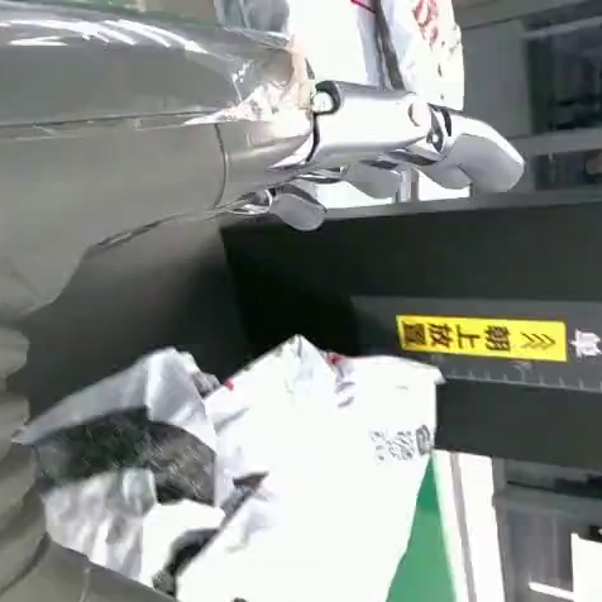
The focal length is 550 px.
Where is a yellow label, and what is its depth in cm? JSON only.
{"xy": [530, 340], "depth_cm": 26.4}
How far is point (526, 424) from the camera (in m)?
0.28
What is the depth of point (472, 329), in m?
0.28
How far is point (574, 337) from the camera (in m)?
0.25
